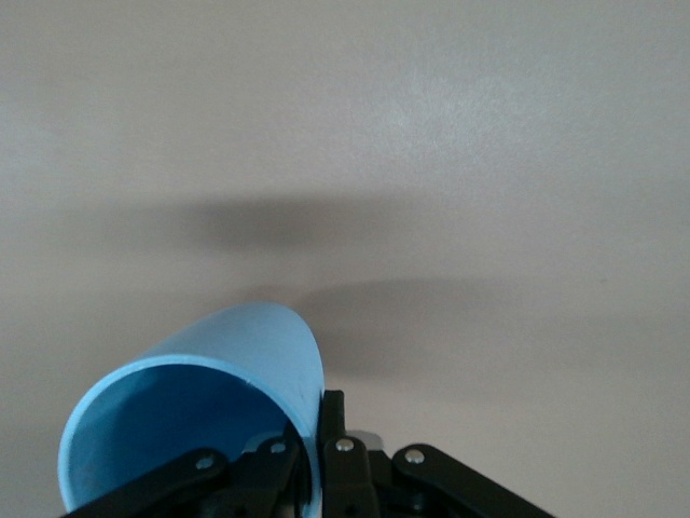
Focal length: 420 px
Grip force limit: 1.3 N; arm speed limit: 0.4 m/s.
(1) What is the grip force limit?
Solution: The grip force limit is 1.3 N.
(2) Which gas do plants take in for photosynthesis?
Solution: Carbon dioxide
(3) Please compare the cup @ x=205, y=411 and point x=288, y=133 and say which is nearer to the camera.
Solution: cup @ x=205, y=411
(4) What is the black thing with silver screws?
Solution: A gripper
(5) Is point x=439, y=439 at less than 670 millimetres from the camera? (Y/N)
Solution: Y
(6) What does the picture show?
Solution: A black robot gripper holds a light blue cup by its side above a plain, pale grey surface with soft shadows.
